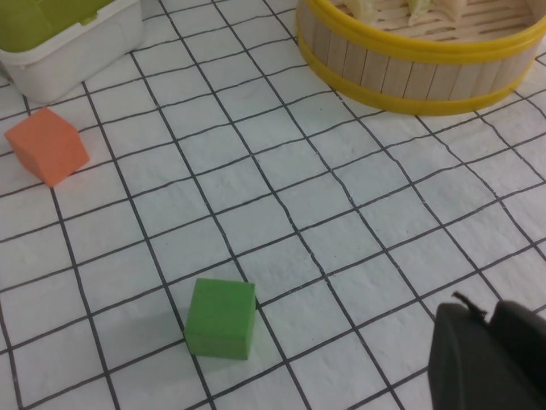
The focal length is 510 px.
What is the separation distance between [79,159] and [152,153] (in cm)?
5.4

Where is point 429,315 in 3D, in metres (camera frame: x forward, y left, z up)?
(0.335, -0.102, -0.073)

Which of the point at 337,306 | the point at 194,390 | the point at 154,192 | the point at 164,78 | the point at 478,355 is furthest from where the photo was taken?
the point at 164,78

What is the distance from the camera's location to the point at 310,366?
312 mm

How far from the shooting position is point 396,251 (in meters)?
0.363

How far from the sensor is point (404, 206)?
387 mm

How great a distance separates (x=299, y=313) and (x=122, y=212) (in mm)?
149

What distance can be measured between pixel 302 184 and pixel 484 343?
303 mm

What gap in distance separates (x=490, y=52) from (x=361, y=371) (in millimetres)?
260

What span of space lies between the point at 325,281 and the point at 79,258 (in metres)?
0.167

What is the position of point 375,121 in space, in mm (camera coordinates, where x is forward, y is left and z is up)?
(438, -87, 71)

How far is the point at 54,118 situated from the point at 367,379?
0.282 meters

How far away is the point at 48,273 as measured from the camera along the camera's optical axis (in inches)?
13.55

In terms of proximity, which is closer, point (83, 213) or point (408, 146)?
point (83, 213)

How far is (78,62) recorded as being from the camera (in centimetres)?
43.4

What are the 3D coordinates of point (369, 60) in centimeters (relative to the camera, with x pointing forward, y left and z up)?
(41.2, -7.7, 11.5)

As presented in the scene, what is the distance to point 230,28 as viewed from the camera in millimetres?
507

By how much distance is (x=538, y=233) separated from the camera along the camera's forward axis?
0.376 metres

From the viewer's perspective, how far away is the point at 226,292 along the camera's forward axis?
300 mm

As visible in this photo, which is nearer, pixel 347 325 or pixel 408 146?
pixel 347 325

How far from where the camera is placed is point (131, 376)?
12.03 inches

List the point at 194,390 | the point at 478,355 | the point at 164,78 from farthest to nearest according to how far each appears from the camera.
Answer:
the point at 164,78
the point at 194,390
the point at 478,355

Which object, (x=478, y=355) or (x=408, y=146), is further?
(x=408, y=146)
